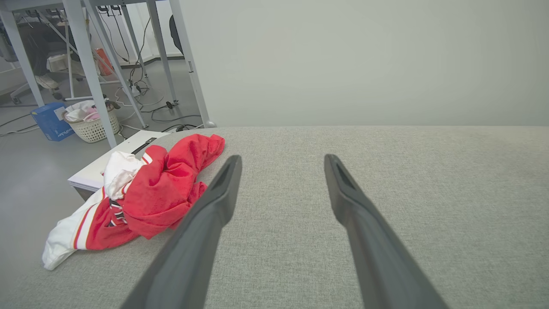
distance camera the spot at (251, 73) -> 63.2 cm.
In this picture, how far from the camera is the garment near (146, 193)? -> 21.0 cm.
which is nearer, the spot at (74, 249) or the laundry basket near (92, 125) -> The spot at (74, 249).
